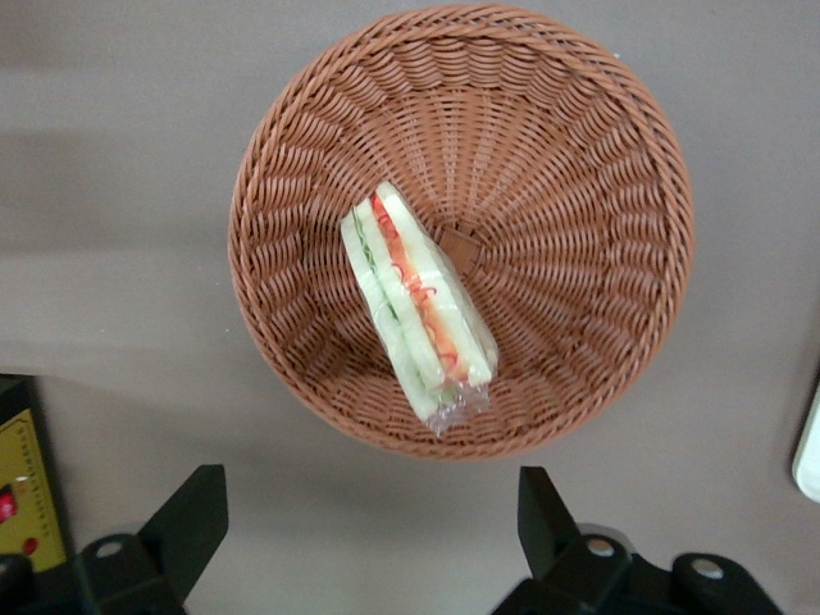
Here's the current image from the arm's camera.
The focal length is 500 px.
(1) To bring the sandwich to the reddish-brown wicker basket @ (577, 192), should the robot move it toward the left or the right side of the image?
Solution: right
(2) Which way does the reddish-brown wicker basket @ (577, 192) have to go in the picture to reach the sandwich? Up or down?
Solution: down
(3) Picture the gripper moving 100 millimetres forward the way it points: would its fingertips end up short of the reddish-brown wicker basket @ (577, 192)?
Solution: Yes
